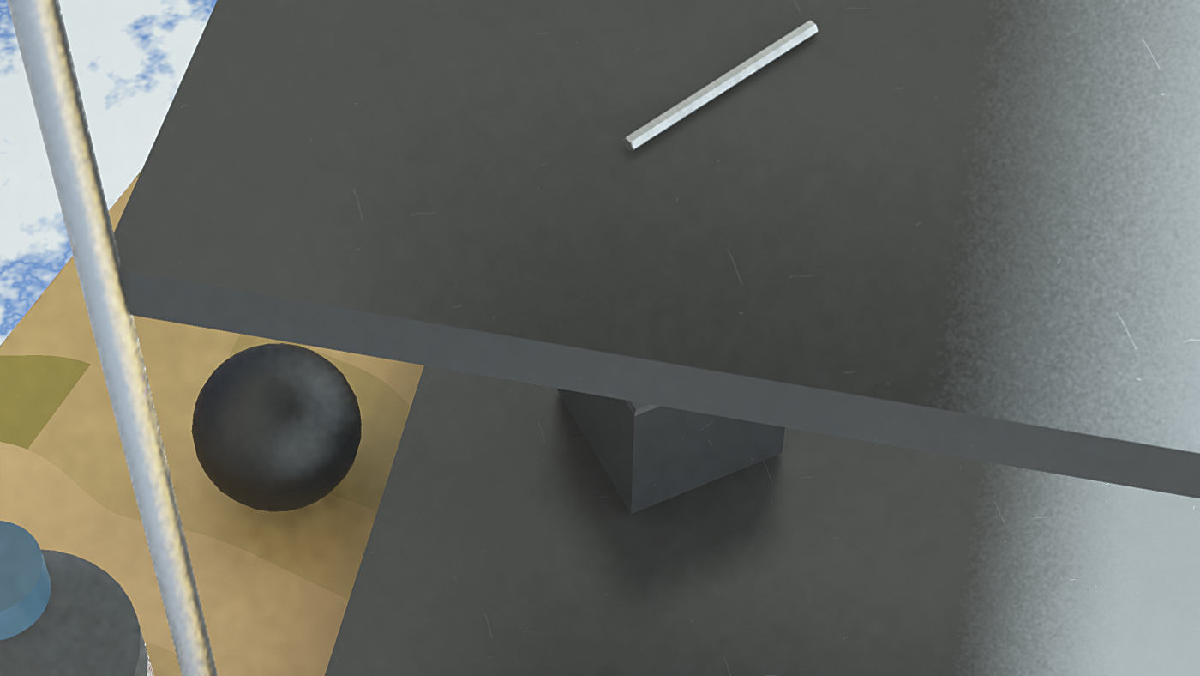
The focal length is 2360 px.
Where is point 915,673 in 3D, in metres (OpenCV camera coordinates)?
(0.101, 0.108, 0.756)

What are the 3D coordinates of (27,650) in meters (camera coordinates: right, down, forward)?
(-0.153, 0.084, 0.632)

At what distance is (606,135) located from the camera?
500 mm

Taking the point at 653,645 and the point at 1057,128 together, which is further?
the point at 653,645

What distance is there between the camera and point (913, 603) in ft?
2.533

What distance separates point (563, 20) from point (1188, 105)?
0.137m

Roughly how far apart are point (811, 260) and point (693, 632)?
30.6 centimetres

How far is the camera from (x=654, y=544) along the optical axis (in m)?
0.785

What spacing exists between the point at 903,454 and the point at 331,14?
34.8cm

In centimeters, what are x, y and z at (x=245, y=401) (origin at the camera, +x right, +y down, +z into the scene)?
(-11.6, 2.1, 77.1)

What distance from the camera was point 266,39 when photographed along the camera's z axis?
51.7cm

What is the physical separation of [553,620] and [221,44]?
303mm

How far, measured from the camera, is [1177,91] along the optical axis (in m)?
0.510

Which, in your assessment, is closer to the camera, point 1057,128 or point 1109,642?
point 1057,128

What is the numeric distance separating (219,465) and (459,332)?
32.6 cm

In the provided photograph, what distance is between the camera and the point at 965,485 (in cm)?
80.1

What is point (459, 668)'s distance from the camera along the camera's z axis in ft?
2.478

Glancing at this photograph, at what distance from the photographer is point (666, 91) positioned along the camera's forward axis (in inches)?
20.01

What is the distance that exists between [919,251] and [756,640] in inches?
12.01

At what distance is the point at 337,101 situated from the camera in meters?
0.506
